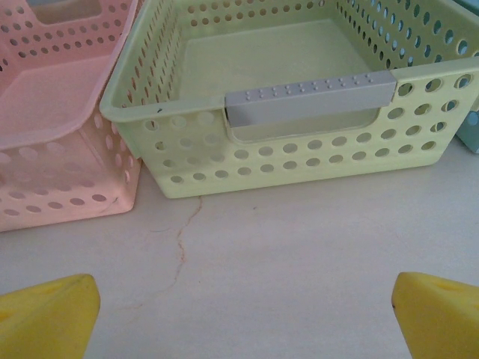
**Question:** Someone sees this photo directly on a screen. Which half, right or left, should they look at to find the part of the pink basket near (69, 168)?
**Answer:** left

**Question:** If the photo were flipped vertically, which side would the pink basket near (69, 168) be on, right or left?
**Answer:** left

